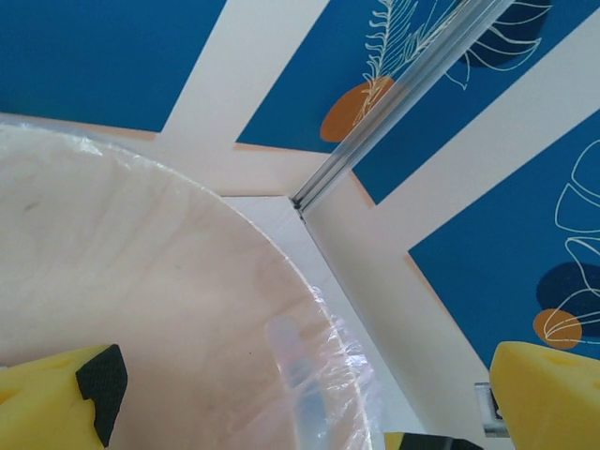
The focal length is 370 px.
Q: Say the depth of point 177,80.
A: 0.434 metres
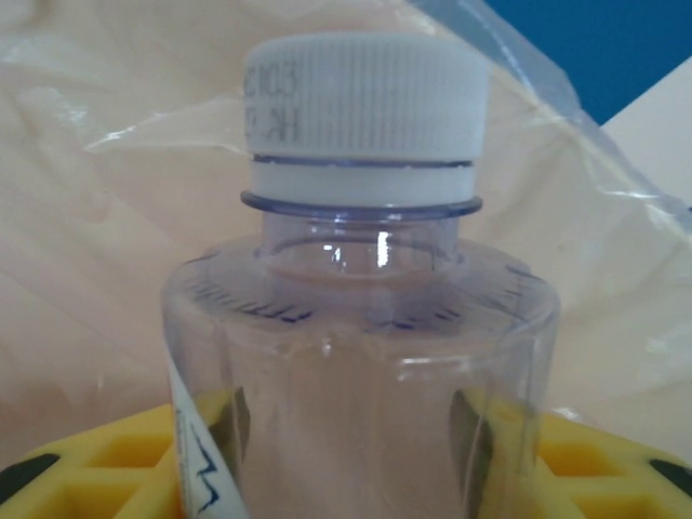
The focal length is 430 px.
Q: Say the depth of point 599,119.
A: 0.301 metres
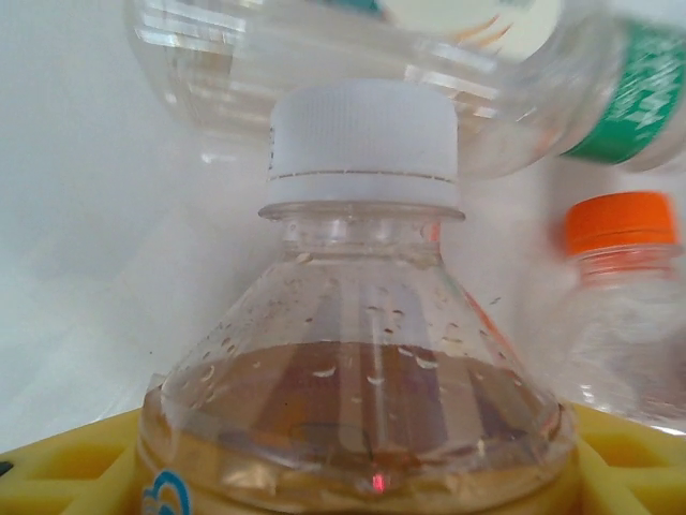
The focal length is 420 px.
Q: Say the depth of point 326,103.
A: 0.076 metres
